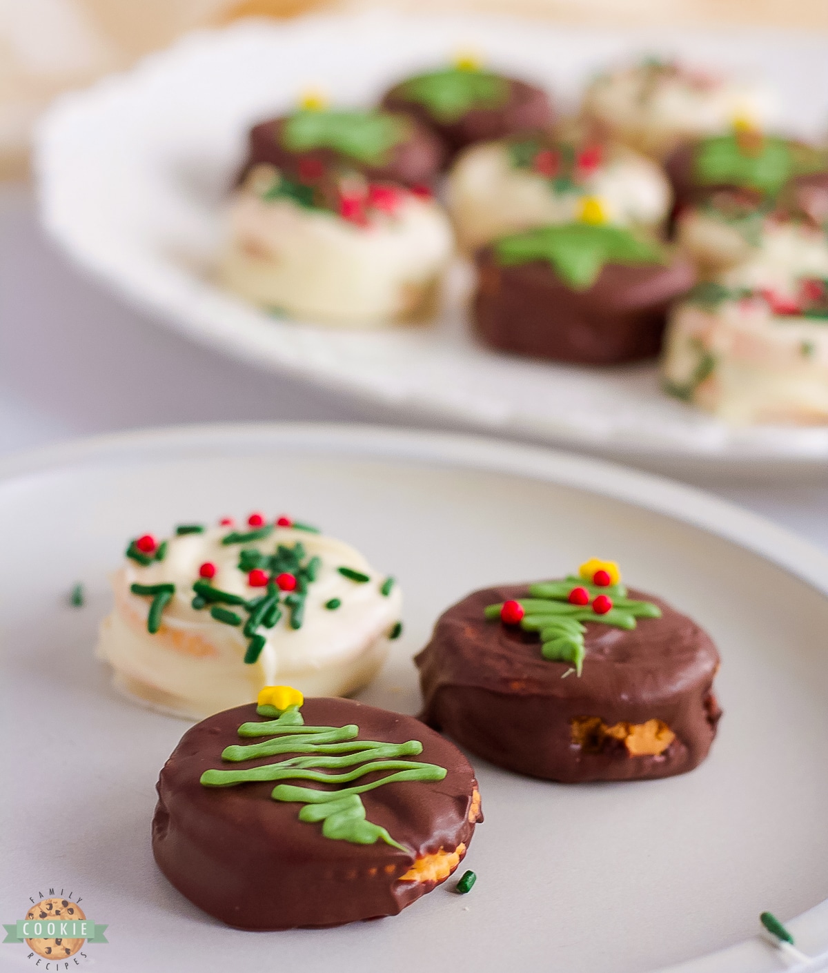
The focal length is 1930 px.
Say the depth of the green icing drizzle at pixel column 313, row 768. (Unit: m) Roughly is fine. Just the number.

0.30

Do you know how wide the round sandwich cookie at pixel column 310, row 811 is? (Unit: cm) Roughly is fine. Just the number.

5

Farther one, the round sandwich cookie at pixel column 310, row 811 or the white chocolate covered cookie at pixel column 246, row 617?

white chocolate covered cookie

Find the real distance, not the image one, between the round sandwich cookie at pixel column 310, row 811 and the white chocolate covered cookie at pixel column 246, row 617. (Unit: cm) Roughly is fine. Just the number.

5

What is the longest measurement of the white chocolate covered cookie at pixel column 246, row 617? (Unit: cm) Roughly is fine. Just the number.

5

